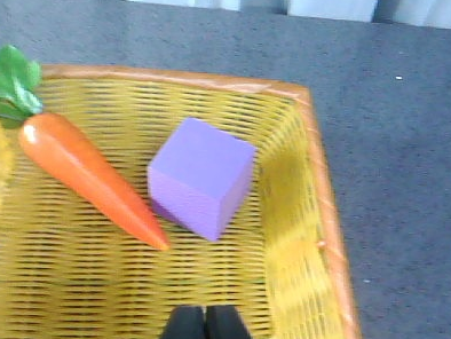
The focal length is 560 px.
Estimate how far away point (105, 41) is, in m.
0.577
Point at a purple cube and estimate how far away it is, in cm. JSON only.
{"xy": [200, 171], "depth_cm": 40.8}
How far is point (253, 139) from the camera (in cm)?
48.9
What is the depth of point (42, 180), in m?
0.461
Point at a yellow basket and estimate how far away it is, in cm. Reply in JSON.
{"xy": [20, 308], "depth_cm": 40.2}
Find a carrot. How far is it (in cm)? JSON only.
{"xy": [50, 140], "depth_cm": 42.1}
